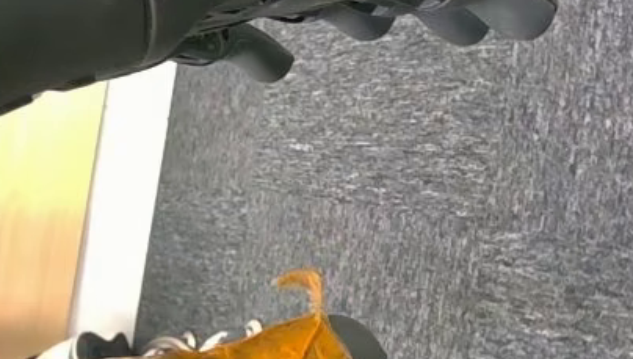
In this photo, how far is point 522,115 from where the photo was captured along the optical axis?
712 mm

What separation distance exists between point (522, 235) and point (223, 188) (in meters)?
0.62

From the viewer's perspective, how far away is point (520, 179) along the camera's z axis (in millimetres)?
703

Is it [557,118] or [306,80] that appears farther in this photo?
[306,80]

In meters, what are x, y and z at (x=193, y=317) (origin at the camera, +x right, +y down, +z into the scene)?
(-0.217, 0.247, 1.216)

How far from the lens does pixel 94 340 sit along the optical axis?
1.30m

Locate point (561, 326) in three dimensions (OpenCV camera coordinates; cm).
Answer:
(24.2, 14.5, 64.1)

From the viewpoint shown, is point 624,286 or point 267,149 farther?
point 267,149

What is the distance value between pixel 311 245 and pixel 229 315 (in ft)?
0.79

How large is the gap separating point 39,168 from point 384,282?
73.8 cm

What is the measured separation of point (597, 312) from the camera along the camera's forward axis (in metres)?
0.61

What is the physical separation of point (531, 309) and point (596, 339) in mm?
76

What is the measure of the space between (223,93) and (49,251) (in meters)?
0.45

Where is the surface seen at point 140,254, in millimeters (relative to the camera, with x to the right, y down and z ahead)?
(-355, 154, 1397)

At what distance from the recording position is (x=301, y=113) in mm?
1034

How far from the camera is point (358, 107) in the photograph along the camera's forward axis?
36.55 inches

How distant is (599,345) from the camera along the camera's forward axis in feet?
1.99

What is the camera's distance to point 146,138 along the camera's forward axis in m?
1.38

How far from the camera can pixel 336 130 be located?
0.96m

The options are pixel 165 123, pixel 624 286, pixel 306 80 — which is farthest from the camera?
pixel 165 123

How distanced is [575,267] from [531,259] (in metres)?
0.05

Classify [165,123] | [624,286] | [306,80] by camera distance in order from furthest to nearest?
1. [165,123]
2. [306,80]
3. [624,286]
